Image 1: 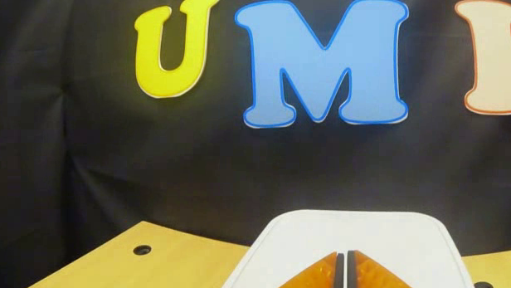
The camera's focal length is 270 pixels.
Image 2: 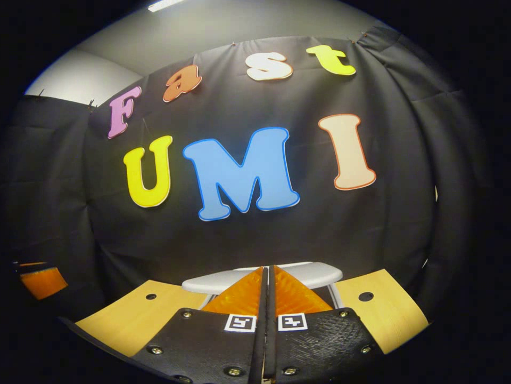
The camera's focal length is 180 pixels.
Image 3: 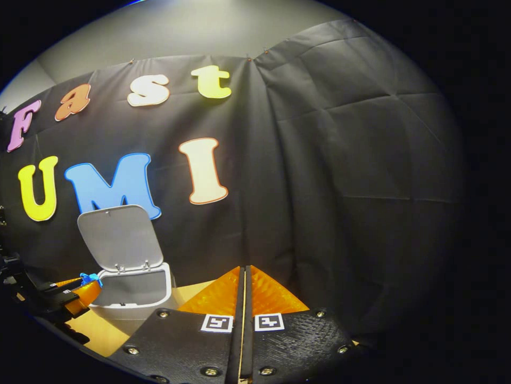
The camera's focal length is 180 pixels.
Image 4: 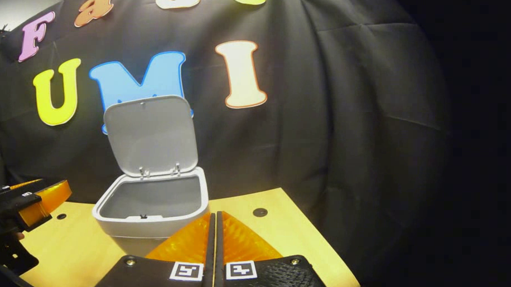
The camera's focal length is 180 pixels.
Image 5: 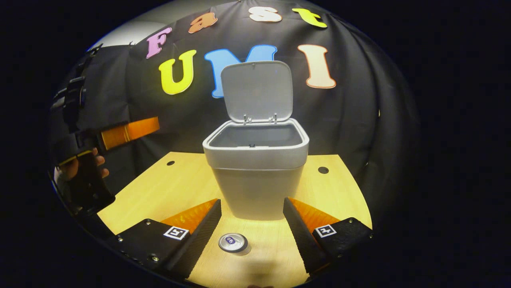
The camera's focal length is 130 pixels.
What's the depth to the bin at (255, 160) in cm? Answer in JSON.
{"value_cm": 20.2}
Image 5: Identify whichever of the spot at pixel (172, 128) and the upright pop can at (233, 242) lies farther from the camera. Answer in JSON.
{"value": "spot at pixel (172, 128)"}
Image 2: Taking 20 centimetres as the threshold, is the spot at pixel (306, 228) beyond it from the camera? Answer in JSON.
{"value": true}
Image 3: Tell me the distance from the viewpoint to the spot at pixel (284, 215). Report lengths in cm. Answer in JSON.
{"value_cm": 81.6}
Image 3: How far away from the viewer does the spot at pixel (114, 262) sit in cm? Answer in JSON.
{"value_cm": 28.3}
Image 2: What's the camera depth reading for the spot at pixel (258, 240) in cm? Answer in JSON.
{"value_cm": 53.5}
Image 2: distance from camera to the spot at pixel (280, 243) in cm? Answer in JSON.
{"value_cm": 52.9}
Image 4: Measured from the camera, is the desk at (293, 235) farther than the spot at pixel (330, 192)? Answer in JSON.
{"value": false}
